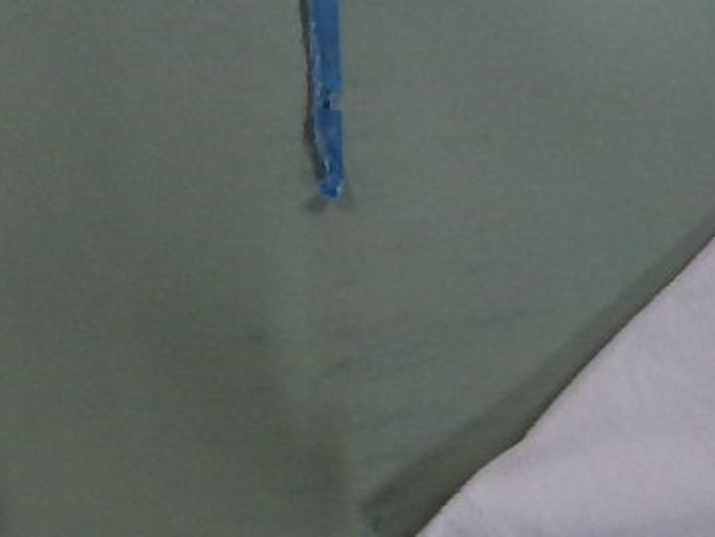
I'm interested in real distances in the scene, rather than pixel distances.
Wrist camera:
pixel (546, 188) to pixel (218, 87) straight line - 3.2 inches
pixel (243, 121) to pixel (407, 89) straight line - 1.6 inches
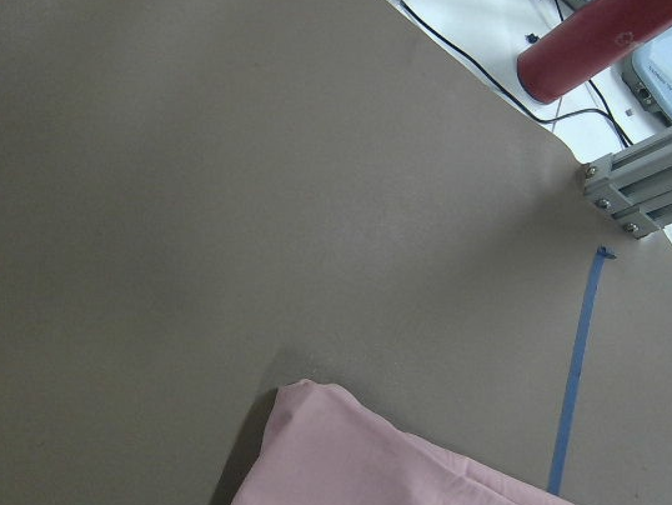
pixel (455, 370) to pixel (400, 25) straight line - 9.3 inches
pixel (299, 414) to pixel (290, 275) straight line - 2.8 inches
